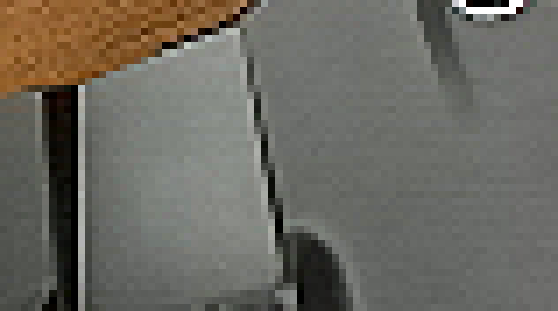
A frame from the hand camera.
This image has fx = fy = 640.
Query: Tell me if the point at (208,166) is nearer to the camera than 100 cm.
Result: yes
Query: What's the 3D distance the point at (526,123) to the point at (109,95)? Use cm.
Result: 33.2
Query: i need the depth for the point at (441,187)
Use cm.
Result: 41.3
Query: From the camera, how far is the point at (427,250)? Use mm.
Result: 406
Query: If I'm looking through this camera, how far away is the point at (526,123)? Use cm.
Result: 40.7
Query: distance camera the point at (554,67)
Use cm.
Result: 40.9
